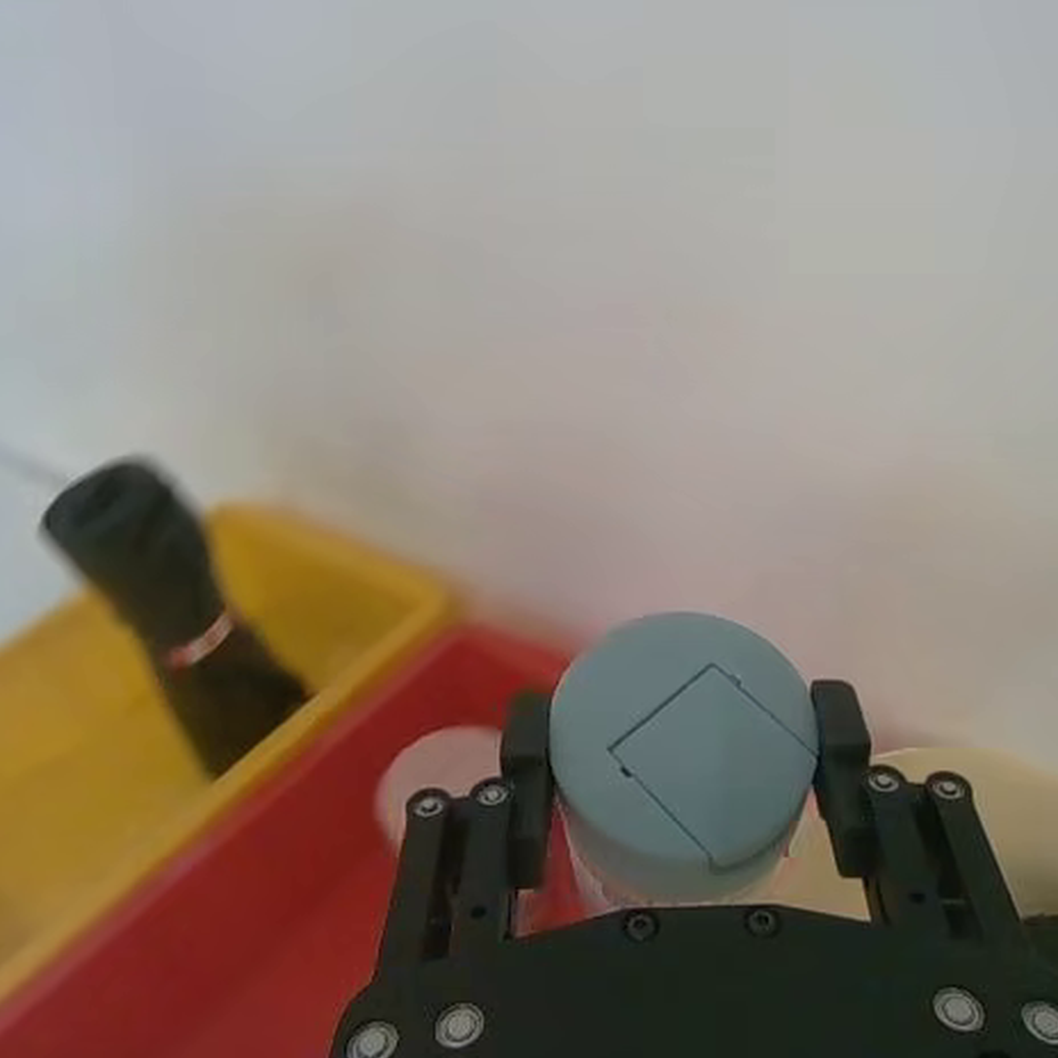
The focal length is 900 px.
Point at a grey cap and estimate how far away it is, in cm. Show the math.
Pixel: (682, 760)
Opposite edges: (550, 758), (817, 758)
Span in pixels = 817 − 550 = 267 px
Physical span ≈ 4.7 cm
Depth = focal length × physical span ÷ span in pixels = 900 × 4.7 ÷ 267 = 15.8 cm
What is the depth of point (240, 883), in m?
0.33
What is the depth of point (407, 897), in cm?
13.4
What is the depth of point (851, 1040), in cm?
9.8
